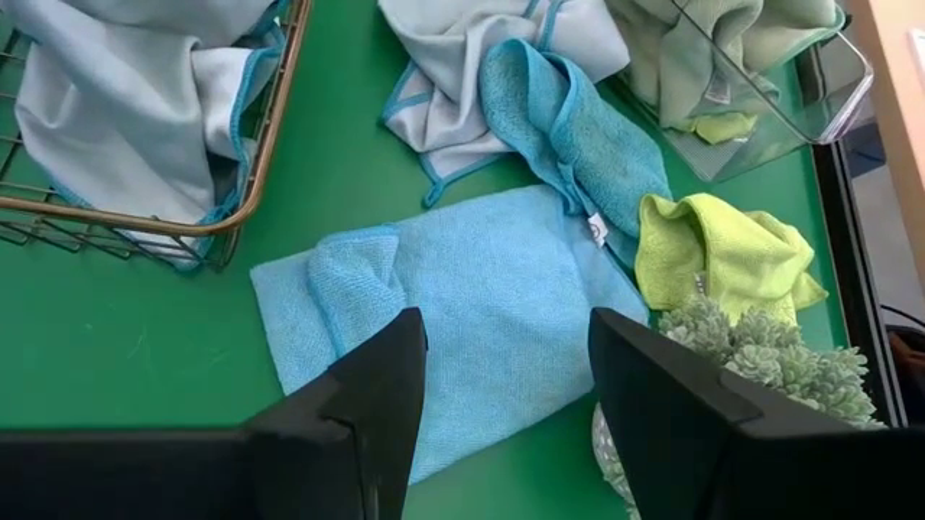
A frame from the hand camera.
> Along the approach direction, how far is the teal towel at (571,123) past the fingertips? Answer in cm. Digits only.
25.5
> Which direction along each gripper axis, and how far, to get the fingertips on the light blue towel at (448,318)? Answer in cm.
left 1.9; down 8.3; forward 16.8
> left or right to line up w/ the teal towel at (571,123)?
right
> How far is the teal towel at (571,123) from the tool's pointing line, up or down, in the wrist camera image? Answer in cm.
up 3.0
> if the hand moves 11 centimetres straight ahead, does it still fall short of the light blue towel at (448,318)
Yes.
